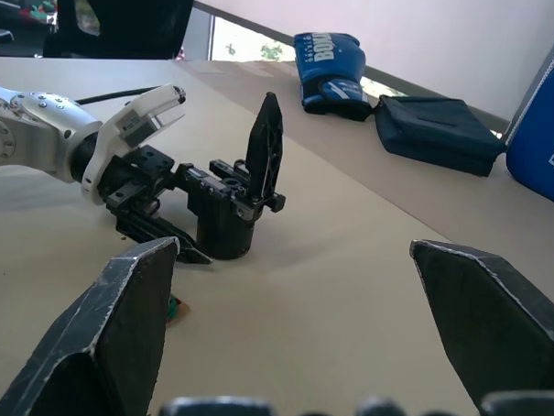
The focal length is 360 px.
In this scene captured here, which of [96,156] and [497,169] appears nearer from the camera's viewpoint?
[96,156]

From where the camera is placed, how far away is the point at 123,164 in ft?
0.878

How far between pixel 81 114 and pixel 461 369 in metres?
0.308

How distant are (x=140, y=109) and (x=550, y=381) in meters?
0.261

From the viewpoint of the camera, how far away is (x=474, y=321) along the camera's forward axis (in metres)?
0.077

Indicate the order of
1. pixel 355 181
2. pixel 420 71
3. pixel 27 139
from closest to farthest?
pixel 27 139 → pixel 355 181 → pixel 420 71

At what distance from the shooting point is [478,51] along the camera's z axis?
31.37 inches

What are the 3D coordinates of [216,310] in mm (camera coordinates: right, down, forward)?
(-40, 68, 239)

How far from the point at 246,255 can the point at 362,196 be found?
0.186 metres

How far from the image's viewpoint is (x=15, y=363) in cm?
18.6

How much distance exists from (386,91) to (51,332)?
1011mm

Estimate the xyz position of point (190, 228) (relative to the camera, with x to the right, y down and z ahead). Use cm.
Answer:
(-7.5, 1.8, 31.0)

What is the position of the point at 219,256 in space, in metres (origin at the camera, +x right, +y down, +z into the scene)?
(-0.045, 0.038, 0.280)

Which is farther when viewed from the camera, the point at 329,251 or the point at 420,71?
the point at 420,71

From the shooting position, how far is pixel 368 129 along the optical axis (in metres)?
0.640

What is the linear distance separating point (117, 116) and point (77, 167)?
6.0cm

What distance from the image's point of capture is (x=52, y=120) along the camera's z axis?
272 mm

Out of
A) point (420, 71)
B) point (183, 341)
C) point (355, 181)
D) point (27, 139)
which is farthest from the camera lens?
point (420, 71)

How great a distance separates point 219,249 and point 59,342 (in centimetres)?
21.9

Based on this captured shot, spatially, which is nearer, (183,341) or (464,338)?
(464,338)

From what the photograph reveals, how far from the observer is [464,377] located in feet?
0.266

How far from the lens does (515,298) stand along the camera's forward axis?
0.216ft

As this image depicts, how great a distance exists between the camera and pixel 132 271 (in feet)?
0.239
